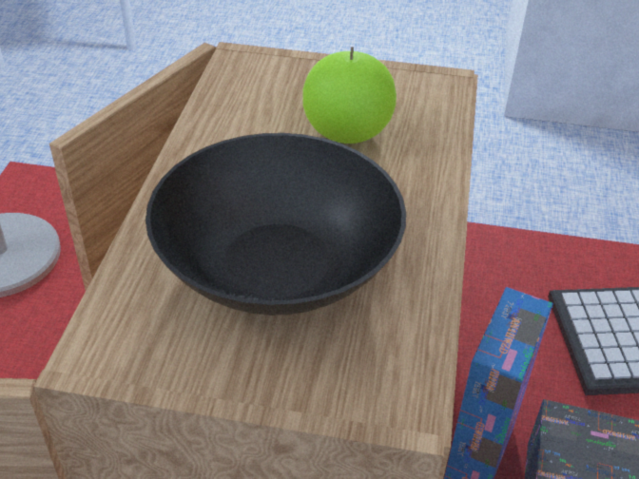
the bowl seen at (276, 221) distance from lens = 0.581 m
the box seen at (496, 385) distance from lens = 0.608 m
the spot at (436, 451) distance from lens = 0.451 m
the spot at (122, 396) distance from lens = 0.473 m
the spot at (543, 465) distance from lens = 0.658 m
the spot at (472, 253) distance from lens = 0.936 m
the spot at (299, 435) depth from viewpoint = 0.462 m
